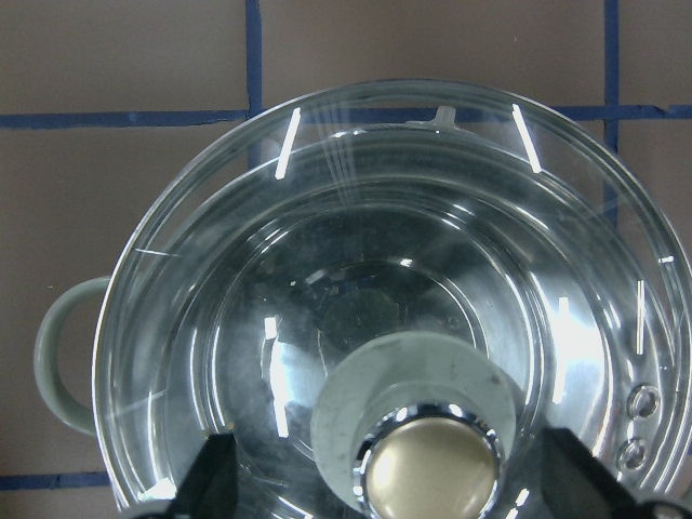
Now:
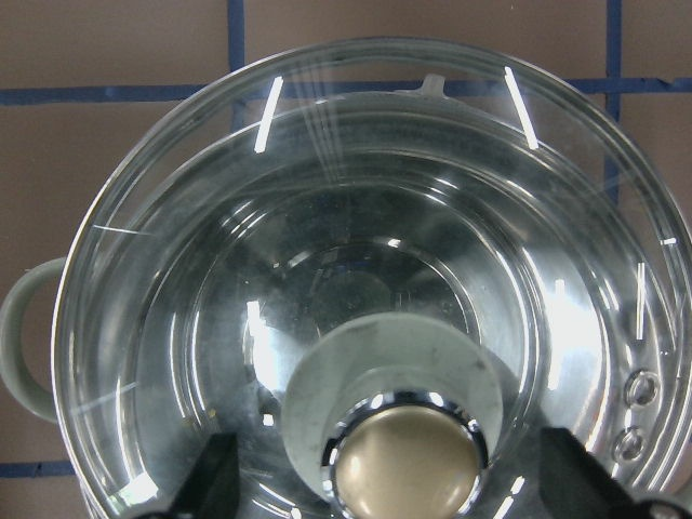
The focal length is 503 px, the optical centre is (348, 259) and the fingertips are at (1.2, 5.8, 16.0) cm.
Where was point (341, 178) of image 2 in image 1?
[355, 202]
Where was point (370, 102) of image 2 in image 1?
[385, 135]
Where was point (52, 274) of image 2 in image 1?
[87, 293]
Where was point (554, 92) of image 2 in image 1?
[560, 128]
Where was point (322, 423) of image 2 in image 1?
[350, 434]
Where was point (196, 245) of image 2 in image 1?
[223, 265]
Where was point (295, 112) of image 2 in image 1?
[315, 146]
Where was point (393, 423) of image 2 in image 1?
[418, 434]
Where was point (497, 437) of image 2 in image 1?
[511, 446]
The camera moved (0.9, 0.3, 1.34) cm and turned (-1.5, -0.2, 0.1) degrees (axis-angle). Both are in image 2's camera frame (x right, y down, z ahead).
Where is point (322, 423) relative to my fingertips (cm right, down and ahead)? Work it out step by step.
In image 1: (350, 434)
Lens distortion: small
With the camera's turn undone = (350, 434) rotated by (1.5, 0.2, -0.1) degrees = (352, 419)
Shift in x = 352 - 322 = 30 px
Pixels from centre = 352 - 348 = 4 px
Depth = (focal length * move right - pixels from centre * move ahead) / shift = (503 * 0.9 - 4 * 1.34) / 30 = (452.7 - 5.36) / 30 = 447.34 / 30 = 14.9 cm
Right of the camera = (x - centre x) * depth / focal length = (322 - 348) * 14.9 / 503 = -0.8 cm
Down from the camera = (y - centre y) * depth / focal length = (423 - 259) * 14.9 / 503 = 4.9 cm
From the fingertips = (right, down, depth) - fingertips = (-0.8, 4.9, 14.9) - (1.2, 5.8, 16.0) = (-2.0, -0.9, -1.1) cm
Would closing now pinch that exact spot? maybe
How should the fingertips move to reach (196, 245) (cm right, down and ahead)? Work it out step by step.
In image 1: (223, 265)
Lens distortion: small
With the camera's turn undone = (223, 265) rotated by (1.5, 0.2, -0.1) degrees = (225, 252)
Shift in x = 225 - 196 = 29 px
Pixels from centre = 225 - 348 = -123 px
Depth = (focal length * move right - pixels from centre * move ahead) / shift = (503 * 0.9 - (-123) * 1.34) / 29 = (452.7 - (-164.82)) / 29 = 617.52 / 29 = 21.3 cm
Right of the camera = (x - centre x) * depth / focal length = (196 - 348) * 21.3 / 503 = -6.4 cm
Down from the camera = (y - centre y) * depth / focal length = (245 - 259) * 21.3 / 503 = -0.6 cm
From the fingertips = (right, down, depth) - fingertips = (-6.4, -0.6, 21.3) - (1.2, 5.8, 16.0) = (-7.6, -6.4, 5.3) cm
Would closing now pinch that exact spot? no
